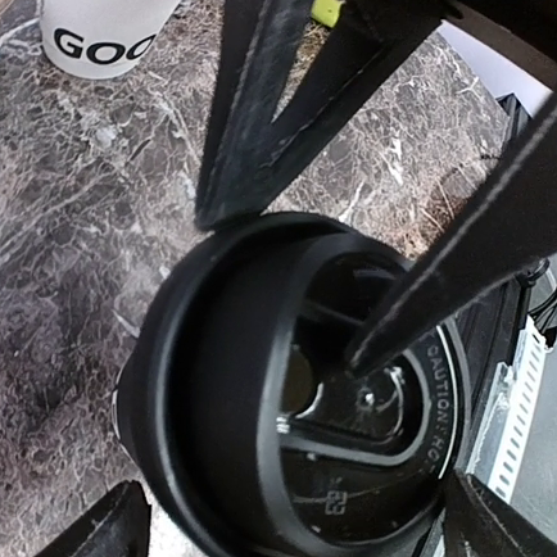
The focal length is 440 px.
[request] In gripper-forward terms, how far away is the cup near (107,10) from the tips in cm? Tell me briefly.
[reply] Estimated 12.7 cm.
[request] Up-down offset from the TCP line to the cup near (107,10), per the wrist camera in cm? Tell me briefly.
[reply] Jog 12.7 cm up.
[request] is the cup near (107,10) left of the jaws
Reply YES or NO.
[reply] YES
